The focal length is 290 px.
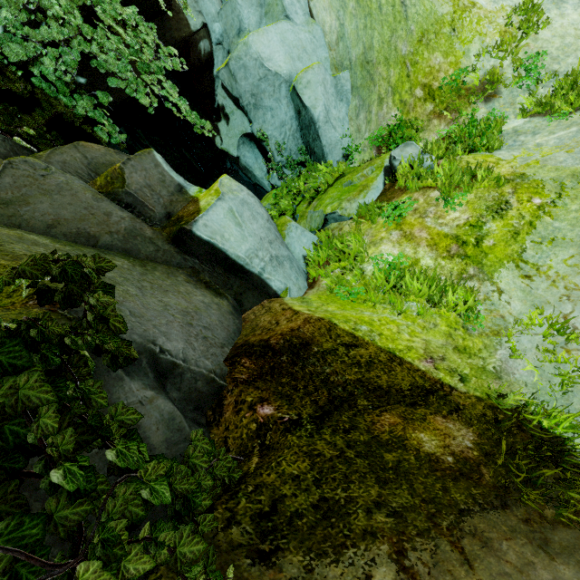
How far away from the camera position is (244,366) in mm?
2701

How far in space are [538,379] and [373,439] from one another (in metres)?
2.40

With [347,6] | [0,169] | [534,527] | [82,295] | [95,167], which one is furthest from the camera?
[347,6]

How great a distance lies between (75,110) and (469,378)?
798 centimetres

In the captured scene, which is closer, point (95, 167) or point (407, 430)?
point (407, 430)

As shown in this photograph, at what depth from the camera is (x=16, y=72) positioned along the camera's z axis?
5.14m

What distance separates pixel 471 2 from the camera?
729 centimetres

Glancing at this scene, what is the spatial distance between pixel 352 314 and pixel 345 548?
8.05 feet

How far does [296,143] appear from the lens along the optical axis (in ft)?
33.8

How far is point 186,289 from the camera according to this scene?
344cm

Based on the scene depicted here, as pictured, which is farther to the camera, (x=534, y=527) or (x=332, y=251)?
(x=332, y=251)

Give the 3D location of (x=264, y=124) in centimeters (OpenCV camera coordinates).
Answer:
(-89, -570, 999)

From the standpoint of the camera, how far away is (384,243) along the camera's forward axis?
5215mm

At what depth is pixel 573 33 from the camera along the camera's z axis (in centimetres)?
659

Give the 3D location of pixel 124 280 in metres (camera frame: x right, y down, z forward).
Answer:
(-1.57, -0.09, 2.76)

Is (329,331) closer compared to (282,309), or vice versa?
(329,331)

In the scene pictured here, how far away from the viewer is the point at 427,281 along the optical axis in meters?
4.41

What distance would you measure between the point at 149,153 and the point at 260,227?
2.15 m

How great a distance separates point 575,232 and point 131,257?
6187mm

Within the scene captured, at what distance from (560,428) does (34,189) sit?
234 inches

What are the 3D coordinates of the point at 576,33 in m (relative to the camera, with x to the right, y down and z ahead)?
(6.49, -5.79, 6.56)

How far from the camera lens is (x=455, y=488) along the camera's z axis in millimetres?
2277

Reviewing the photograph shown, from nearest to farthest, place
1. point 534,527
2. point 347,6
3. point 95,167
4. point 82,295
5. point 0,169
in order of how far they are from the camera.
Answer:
point 82,295
point 534,527
point 0,169
point 95,167
point 347,6
